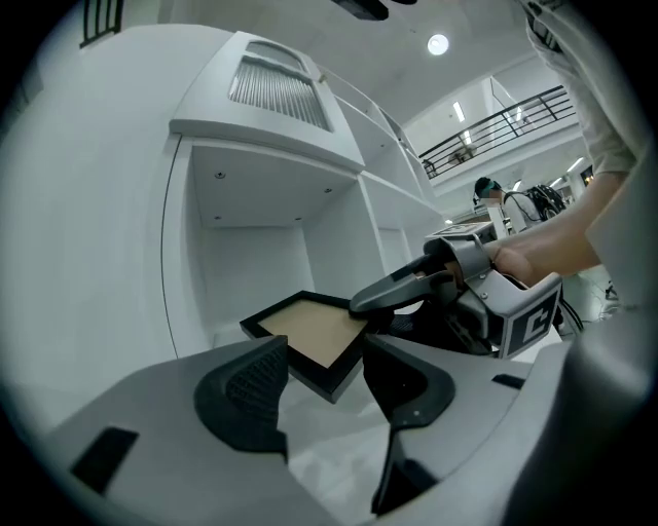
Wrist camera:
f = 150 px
Operator: Estimate how far the surface at (442,187) lies from the white shelf at (253,195) in the physical scene.
Robot: About 4598mm.
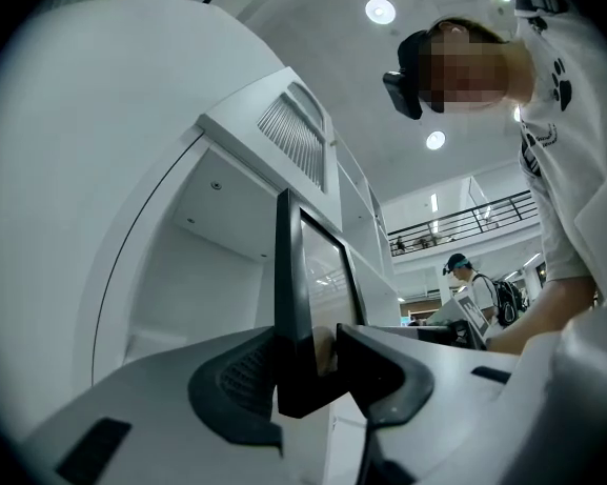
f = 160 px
Operator: Estimate how far the white shelf at (217,223) lies from the surface at (384,284) in the physical scene.
Robot: About 669mm.
